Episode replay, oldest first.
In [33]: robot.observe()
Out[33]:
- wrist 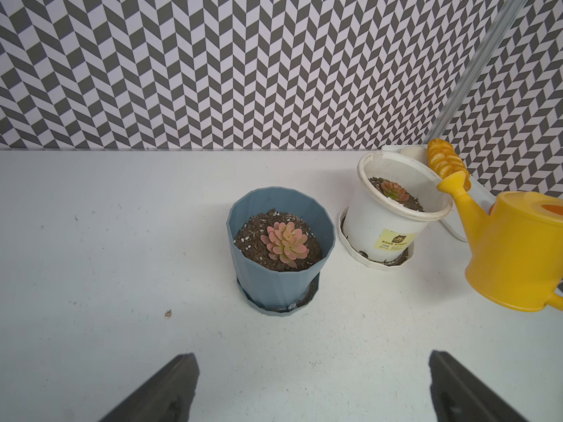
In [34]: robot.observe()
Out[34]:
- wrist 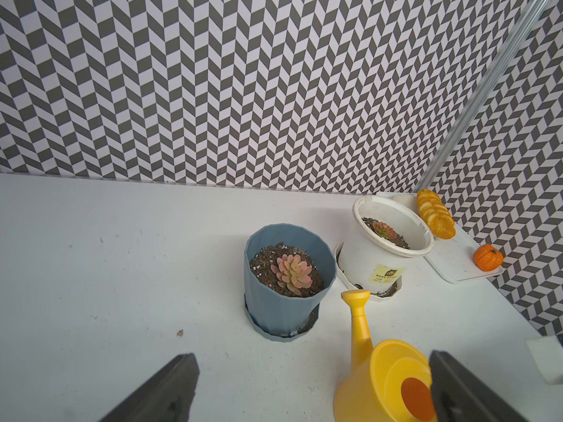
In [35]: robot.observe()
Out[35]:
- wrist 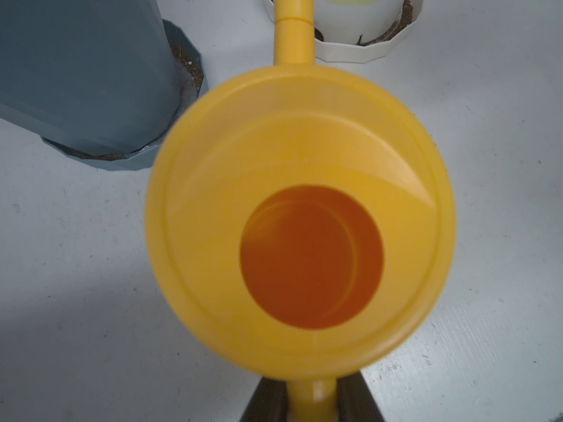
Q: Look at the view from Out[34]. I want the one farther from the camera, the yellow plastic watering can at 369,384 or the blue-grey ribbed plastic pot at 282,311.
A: the blue-grey ribbed plastic pot
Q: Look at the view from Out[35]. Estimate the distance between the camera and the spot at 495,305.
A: 184 mm
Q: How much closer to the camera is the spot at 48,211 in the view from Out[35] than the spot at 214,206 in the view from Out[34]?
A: 400 mm
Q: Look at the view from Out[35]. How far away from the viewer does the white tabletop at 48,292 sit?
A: 181 mm
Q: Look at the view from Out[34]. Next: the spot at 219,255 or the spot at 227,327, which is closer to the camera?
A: the spot at 227,327
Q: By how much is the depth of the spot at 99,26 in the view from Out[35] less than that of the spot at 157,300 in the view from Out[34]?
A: 259 mm
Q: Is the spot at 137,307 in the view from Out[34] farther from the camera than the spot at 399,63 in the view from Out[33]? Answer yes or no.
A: no
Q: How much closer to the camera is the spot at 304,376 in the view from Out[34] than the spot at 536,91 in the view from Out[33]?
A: 236 mm
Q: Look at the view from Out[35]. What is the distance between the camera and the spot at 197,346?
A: 170 mm
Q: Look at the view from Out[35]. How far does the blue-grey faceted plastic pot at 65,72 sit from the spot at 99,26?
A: 28 mm
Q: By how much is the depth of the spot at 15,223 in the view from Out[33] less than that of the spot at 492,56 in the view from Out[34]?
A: 295 mm
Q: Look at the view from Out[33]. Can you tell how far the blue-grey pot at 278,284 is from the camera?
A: 297 mm
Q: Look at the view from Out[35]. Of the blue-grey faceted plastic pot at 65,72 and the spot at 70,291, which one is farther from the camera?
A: the spot at 70,291
